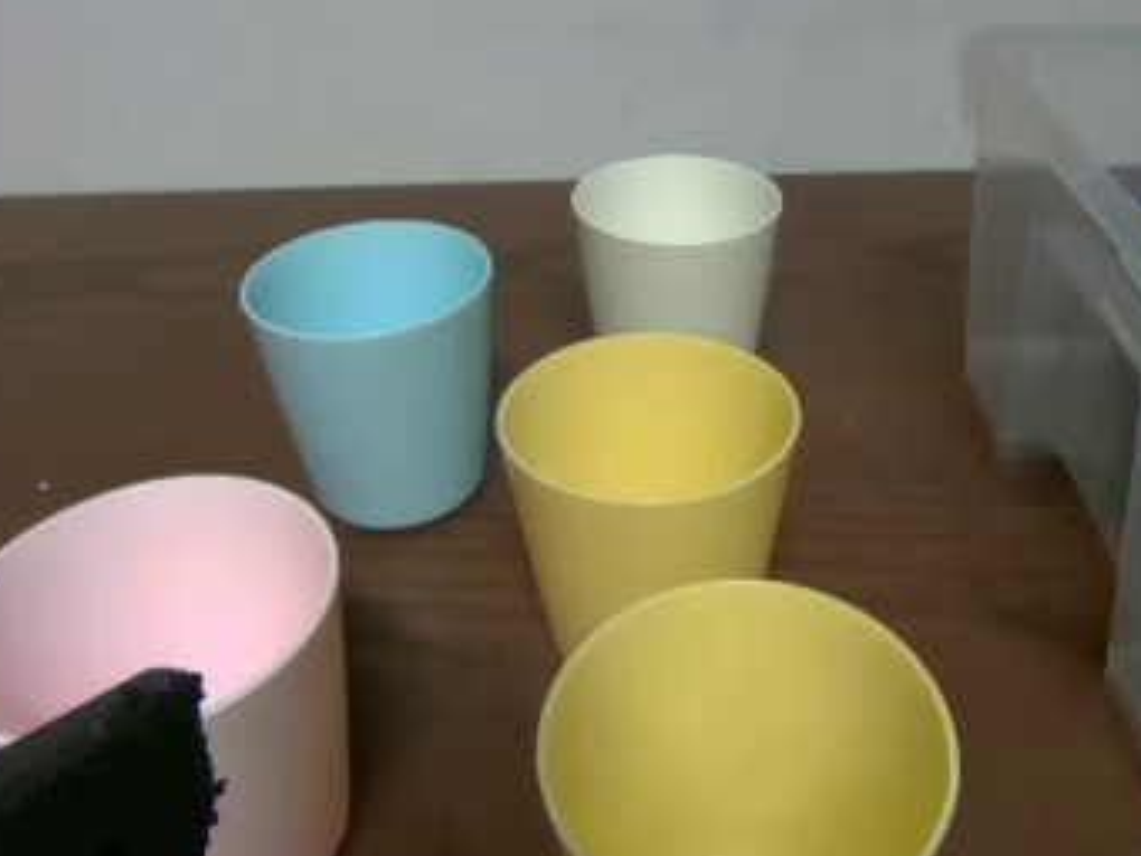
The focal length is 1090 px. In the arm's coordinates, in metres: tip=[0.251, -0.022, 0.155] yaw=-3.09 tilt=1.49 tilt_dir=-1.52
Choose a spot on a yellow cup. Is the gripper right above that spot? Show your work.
Yellow cup: pixel (646, 421)
Where the gripper would land: below the image
Offset right in the image ≈ -0.013 m
Offset up in the image ≈ 0.196 m
Image right, in the arm's axes = (cos(yaw), sin(yaw)) = (cos(-3.09), sin(-3.09)) = (-0.999, -0.052)
Image up, in the arm's axes = (-sin(yaw), cos(yaw)) = (0.052, -0.999)
Move = offset right × image right + offset up × image up = -0.013 × (-0.999, -0.052) + 0.196 × (0.052, -0.999) = (0.023, -0.195) m
Goal = tip + move = (0.251, -0.022) + (0.023, -0.195) = (0.274, -0.217) m
Length of the move = √(0.023² + (-0.195)²) = 0.196 m
Lined up (within 0.02 m)? 0.196 ≥ 0.02, so no
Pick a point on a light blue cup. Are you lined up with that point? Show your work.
Light blue cup: pixel (370, 297)
Where the gripper would land: below the image
Offset right in the image ≈ -0.108 m
Offset up in the image ≈ 0.255 m
Image right, in the arm's axes = (cos(yaw), sin(yaw)) = (cos(-3.09), sin(-3.09)) = (-0.999, -0.052)
Image up, in the arm's axes = (-sin(yaw), cos(yaw)) = (0.052, -0.999)
Move = offset right × image right + offset up × image up = -0.108 × (-0.999, -0.052) + 0.255 × (0.052, -0.999) = (0.121, -0.249) m
Goal = tip + move = (0.251, -0.022) + (0.121, -0.249) = (0.372, -0.271) m
Length of the move = √(0.121² + (-0.249)²) = 0.277 m
Lined up (within 0.02 m)? 0.277 ≥ 0.02, so no
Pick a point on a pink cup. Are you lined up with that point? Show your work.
Pink cup: pixel (176, 572)
Where the gripper would land: below the image
Offset right in the image ≈ -0.122 m
Offset up in the image ≈ 0.128 m
Image right, in the arm's axes = (cos(yaw), sin(yaw)) = (cos(-3.09), sin(-3.09)) = (-0.999, -0.052)
Image up, in the arm's axes = (-sin(yaw), cos(yaw)) = (0.052, -0.999)
Move = offset right × image right + offset up × image up = -0.122 × (-0.999, -0.052) + 0.128 × (0.052, -0.999) = (0.129, -0.122) m
Goal = tip + move = (0.251, -0.022) + (0.129, -0.122) = (0.380, -0.144) m
Length of the move = √(0.129² + (-0.122)²) = 0.178 m
Lined up (within 0.02 m)? 0.178 ≥ 0.02, so no
